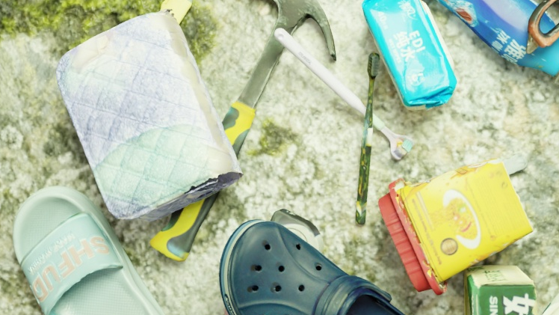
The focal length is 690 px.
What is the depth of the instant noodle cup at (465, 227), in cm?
67.7
